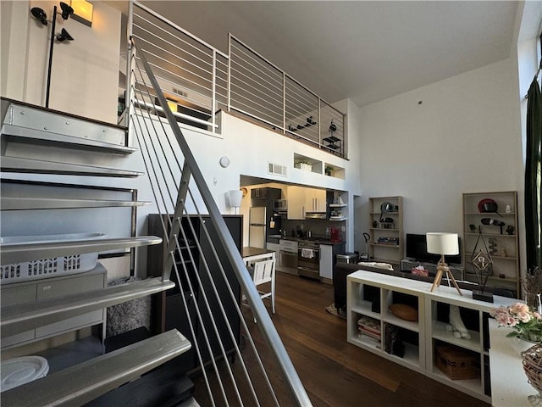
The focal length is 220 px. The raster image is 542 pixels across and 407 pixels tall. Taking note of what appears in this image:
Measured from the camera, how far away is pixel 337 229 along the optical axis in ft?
17.5

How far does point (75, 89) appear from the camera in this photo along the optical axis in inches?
87.4

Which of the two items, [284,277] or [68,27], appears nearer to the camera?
[68,27]

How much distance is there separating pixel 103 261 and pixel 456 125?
6159mm

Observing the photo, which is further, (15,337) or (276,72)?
(276,72)

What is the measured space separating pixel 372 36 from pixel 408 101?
87.7 inches

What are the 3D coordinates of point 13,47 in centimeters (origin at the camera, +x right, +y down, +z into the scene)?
(-228, -137, 193)

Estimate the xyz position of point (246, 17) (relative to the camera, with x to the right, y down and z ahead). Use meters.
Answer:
(-0.36, -2.76, 3.26)

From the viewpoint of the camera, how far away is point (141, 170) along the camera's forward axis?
2123 millimetres

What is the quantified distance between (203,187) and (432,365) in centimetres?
260

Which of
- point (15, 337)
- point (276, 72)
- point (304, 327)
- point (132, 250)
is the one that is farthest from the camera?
point (276, 72)

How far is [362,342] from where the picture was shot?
2449 millimetres

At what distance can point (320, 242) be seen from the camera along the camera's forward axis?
5031mm

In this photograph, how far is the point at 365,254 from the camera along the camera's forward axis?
5367 millimetres

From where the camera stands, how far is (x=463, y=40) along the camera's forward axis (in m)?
3.57

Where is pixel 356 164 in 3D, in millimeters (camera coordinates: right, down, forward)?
(2231, -1010, 5738)

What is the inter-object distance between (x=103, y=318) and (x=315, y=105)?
19.2 ft

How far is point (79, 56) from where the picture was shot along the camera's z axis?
2275 mm

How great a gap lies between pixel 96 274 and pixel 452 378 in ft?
9.86

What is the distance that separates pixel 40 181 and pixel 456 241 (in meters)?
3.58

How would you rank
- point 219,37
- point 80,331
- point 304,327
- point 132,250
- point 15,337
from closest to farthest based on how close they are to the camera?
point 15,337 < point 80,331 < point 132,250 < point 304,327 < point 219,37

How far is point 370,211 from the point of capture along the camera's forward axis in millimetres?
5430

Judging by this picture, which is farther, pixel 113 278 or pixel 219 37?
pixel 219 37
